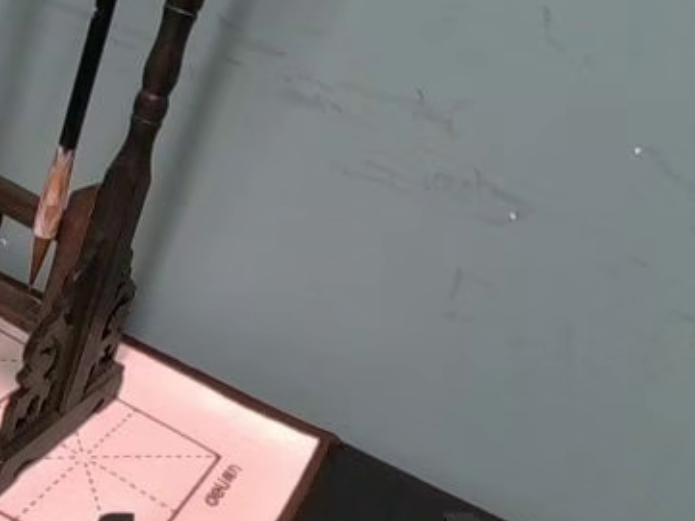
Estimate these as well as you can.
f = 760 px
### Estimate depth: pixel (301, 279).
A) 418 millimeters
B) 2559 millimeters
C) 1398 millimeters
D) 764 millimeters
A

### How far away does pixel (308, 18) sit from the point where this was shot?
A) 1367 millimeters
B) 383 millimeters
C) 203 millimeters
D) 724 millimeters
B

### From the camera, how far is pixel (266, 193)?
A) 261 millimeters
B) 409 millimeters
B

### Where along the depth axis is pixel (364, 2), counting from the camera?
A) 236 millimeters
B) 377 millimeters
B

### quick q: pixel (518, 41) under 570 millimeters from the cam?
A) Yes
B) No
A

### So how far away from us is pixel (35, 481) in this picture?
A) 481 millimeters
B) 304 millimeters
B

